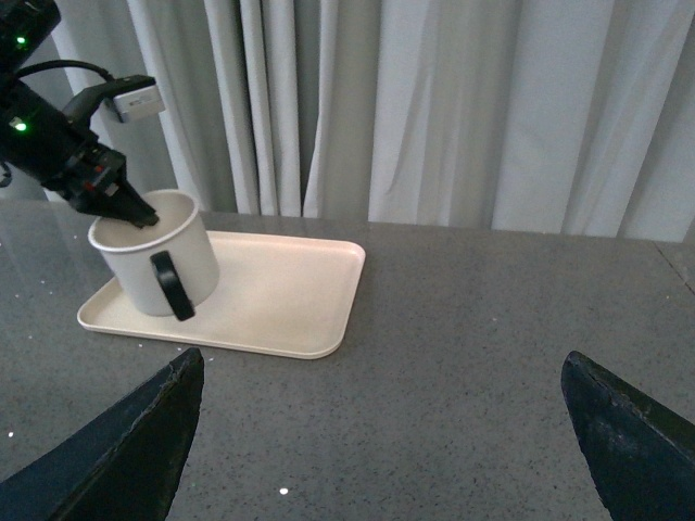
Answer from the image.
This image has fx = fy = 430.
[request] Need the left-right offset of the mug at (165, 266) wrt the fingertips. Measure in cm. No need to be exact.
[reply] Left 17 centimeters.
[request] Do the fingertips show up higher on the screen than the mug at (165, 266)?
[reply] No.
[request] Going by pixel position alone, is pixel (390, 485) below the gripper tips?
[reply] Yes.
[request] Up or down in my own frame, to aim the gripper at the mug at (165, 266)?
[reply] Down.
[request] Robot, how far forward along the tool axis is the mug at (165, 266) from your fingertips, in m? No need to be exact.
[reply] 0.25 meters.
